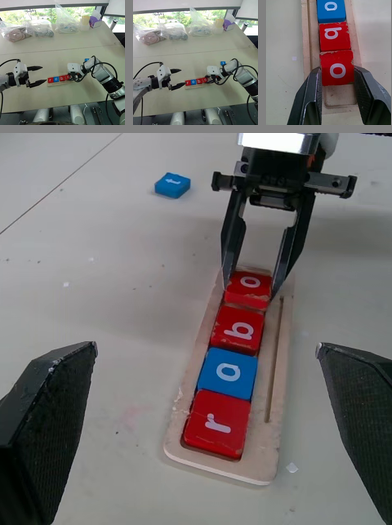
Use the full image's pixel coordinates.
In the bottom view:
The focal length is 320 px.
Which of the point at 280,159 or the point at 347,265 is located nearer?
the point at 280,159

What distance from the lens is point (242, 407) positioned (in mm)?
173

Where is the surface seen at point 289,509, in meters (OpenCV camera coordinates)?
(0.044, 0.085, 0.149)

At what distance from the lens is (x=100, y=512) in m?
0.142

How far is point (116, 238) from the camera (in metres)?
0.285

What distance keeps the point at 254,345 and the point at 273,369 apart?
0.018 metres

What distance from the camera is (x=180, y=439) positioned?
0.544 ft

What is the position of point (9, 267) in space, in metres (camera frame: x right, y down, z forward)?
(-0.154, -0.050, 0.251)

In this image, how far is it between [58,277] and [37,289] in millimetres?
19

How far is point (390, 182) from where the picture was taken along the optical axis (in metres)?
0.378

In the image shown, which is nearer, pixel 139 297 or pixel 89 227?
pixel 139 297

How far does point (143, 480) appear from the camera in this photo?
0.153 metres

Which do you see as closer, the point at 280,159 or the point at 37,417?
the point at 37,417

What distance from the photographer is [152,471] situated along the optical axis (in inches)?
6.17

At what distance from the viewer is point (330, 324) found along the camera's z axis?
0.228 metres

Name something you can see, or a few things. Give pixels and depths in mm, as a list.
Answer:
- wooden tray (274, 378): 192 mm

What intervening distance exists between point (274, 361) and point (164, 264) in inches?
4.82

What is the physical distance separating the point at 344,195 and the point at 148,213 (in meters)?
0.179
